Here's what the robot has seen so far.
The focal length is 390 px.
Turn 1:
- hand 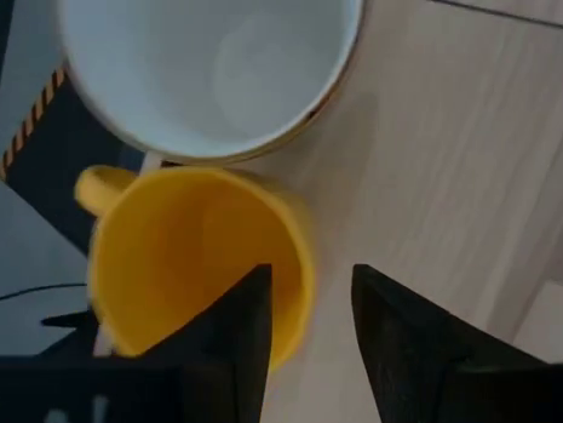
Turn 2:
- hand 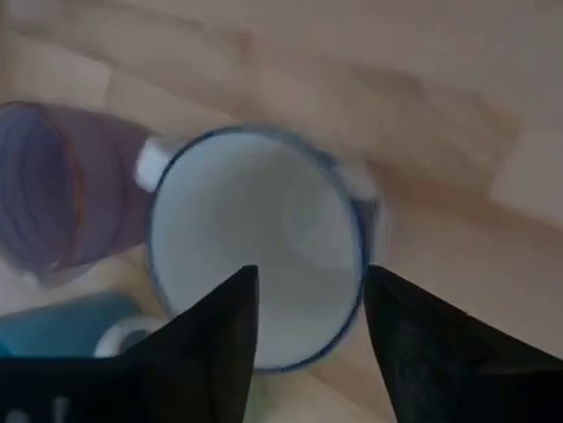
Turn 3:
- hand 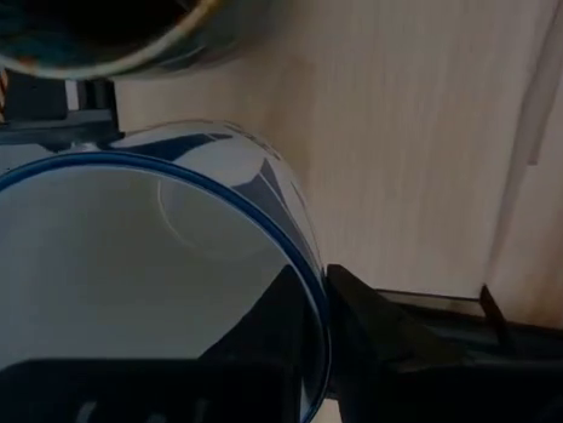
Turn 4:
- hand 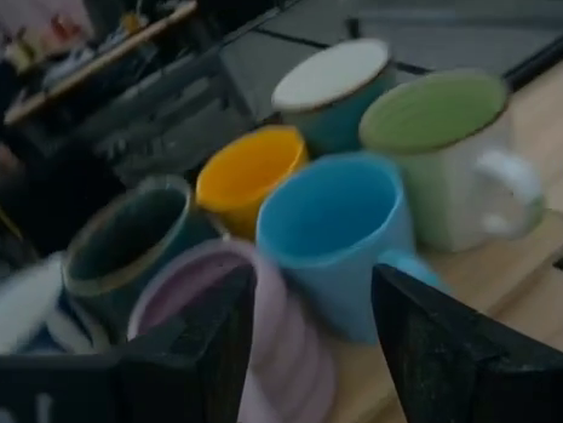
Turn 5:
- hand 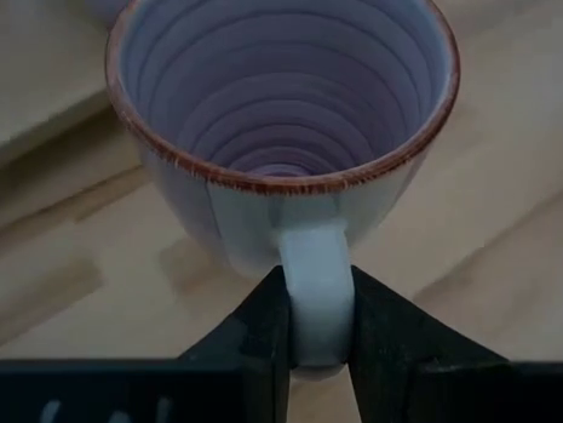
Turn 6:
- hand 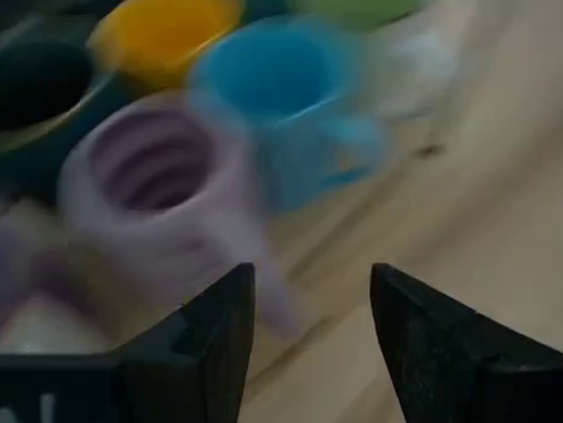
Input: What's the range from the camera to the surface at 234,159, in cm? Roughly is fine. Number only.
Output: 18
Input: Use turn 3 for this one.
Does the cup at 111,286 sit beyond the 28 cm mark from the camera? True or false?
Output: false
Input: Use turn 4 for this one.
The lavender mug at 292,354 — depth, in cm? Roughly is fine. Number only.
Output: 20
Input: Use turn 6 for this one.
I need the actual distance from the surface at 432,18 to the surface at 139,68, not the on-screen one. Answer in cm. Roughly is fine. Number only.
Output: 38
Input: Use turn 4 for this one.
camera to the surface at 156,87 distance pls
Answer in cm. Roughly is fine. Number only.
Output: 231
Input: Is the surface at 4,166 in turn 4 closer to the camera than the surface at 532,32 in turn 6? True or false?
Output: false
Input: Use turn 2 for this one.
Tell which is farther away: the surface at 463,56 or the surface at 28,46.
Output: surface at 28,46
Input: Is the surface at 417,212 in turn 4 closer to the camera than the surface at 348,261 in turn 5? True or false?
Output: false
